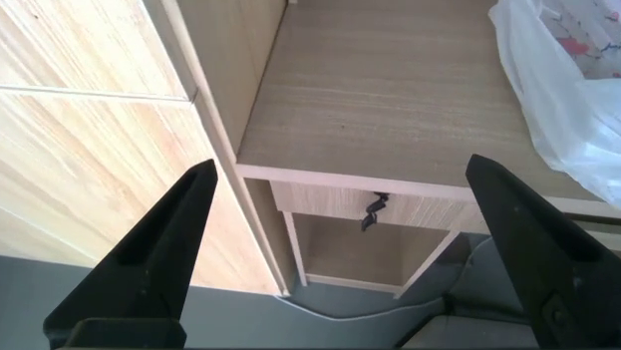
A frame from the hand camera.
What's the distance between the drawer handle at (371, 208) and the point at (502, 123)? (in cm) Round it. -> 19 centimeters
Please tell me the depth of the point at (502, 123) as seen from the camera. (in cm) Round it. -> 39 centimeters
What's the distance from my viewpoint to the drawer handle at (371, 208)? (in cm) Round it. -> 39 centimeters
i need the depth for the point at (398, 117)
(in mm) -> 398 millimeters
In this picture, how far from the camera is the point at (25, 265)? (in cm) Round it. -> 104 centimeters
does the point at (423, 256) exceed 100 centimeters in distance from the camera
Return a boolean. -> false
